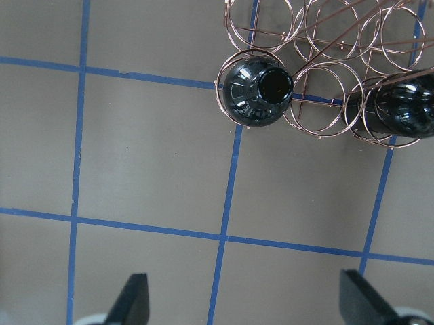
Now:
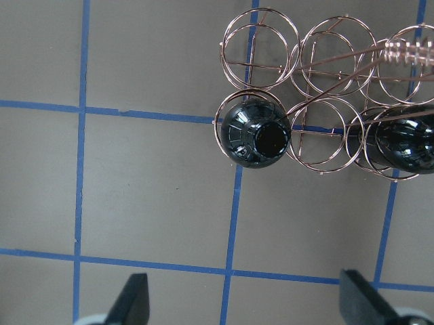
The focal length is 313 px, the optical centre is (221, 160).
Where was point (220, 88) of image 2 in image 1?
[221, 53]
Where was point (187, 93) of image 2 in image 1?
[189, 56]
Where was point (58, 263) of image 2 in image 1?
[55, 223]
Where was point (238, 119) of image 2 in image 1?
[240, 76]
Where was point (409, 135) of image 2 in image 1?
[408, 98]
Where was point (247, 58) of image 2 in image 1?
[250, 23]
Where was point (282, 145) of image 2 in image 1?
[286, 90]
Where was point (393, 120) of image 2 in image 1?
[393, 84]
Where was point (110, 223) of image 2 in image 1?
[107, 186]
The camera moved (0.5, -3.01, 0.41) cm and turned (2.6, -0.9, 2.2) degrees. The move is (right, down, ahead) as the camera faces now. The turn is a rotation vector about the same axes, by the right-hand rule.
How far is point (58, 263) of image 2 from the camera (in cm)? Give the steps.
Match in image 1: (55, 223)
Lens distortion: small
Corrected for the turn = (55, 223) rotated by (-2.6, 0.9, -2.2) degrees = (62, 244)
Disparity in y = 244 - 263 = -19 px
Pixels from centre = 244 - 160 = 84 px
Depth = (focal length * move down - pixels from centre * move ahead) / disparity = (313 * (-3.01) - 84 * 0.41) / (-19) = (-942.13 - 34.44) / (-19) = -976.57 / (-19) = 51.4 cm
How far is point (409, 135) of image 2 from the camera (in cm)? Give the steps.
Match in image 1: (408, 98)
Lens distortion: small
Corrected for the turn = (408, 98) rotated by (-2.6, 0.9, -2.2) degrees = (411, 105)
Disparity in y = 105 - 135 = -30 px
Pixels from centre = 105 - 160 = -55 px
Depth = (focal length * move down - pixels from centre * move ahead) / disparity = (313 * (-3.01) - (-55) * 0.41) / (-30) = (-942.13 - (-22.55)) / (-30) = -919.58 / (-30) = 30.7 cm
